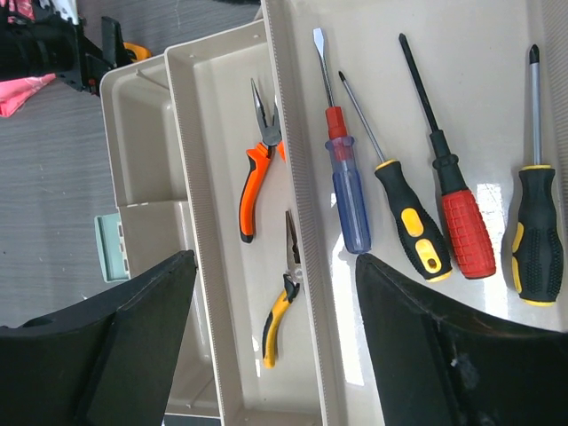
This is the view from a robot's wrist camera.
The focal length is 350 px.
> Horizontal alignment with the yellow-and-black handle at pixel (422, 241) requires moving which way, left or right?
Right, I think.
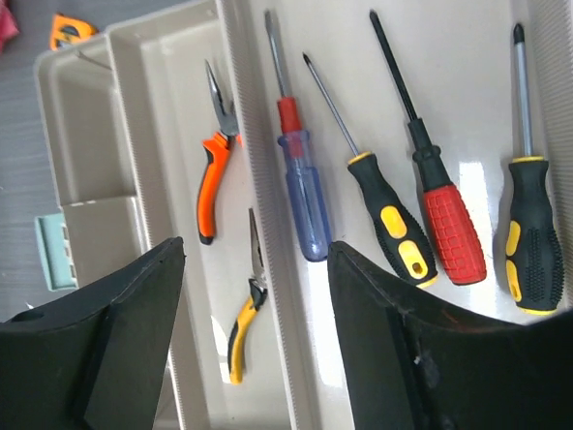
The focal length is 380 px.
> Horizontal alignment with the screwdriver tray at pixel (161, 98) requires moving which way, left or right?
Left, I think.
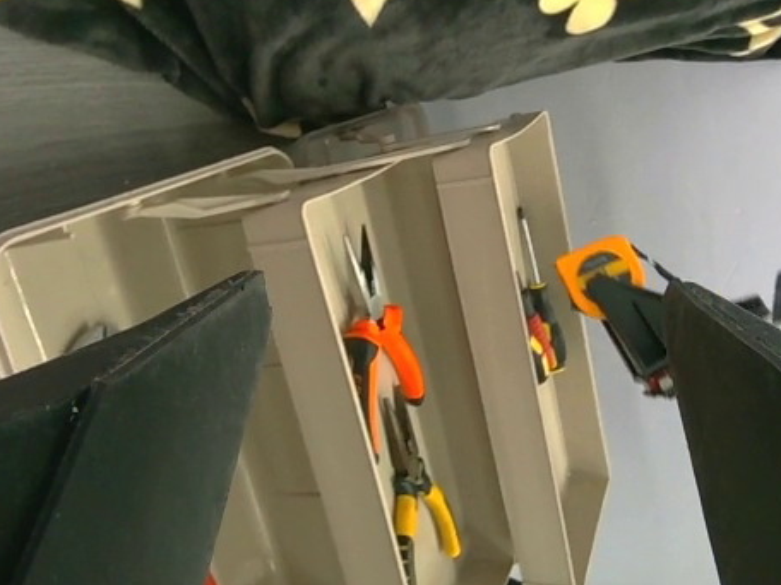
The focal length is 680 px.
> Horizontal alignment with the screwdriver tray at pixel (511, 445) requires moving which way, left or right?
Right, I think.
